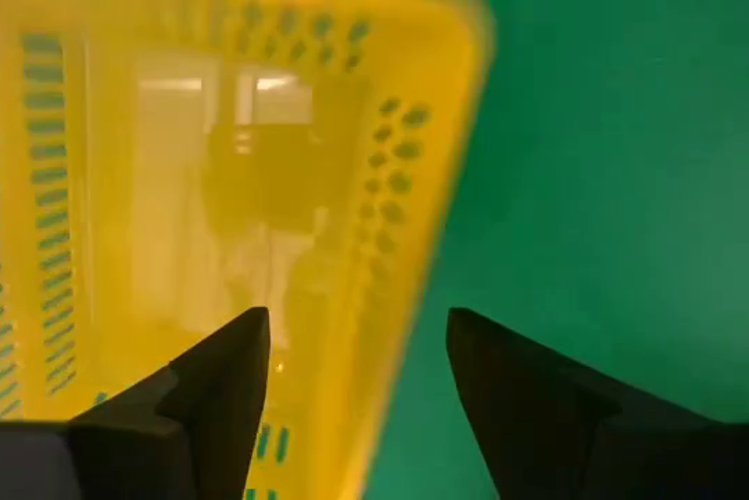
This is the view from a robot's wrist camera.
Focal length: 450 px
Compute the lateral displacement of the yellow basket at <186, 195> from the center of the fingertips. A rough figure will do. Left by 5cm.
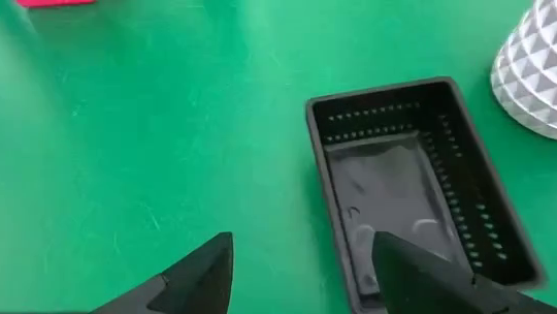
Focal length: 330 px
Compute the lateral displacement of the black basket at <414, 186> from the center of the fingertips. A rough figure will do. Right by 11cm.
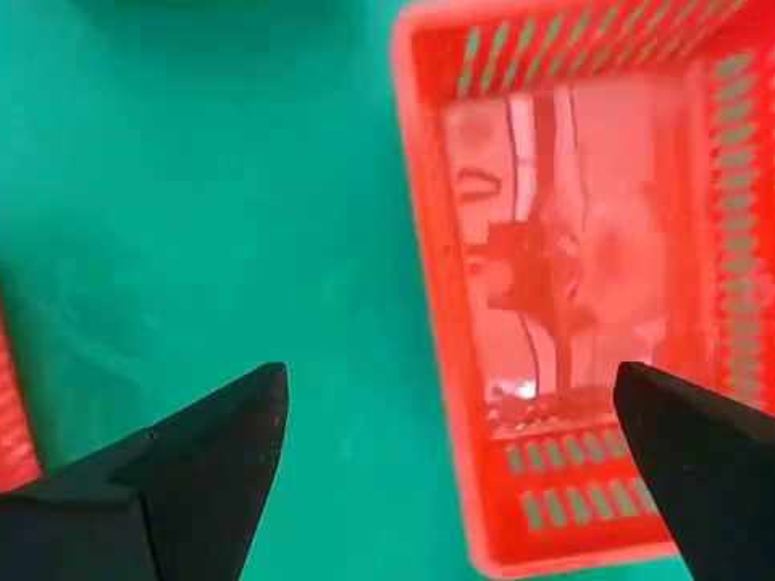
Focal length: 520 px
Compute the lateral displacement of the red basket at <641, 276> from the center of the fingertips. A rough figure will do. Right by 7cm.
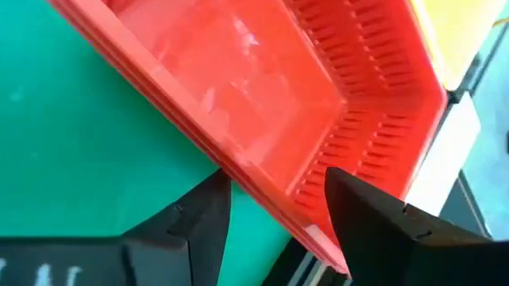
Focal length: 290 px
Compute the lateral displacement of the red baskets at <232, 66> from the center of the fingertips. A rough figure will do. Left by 2cm.
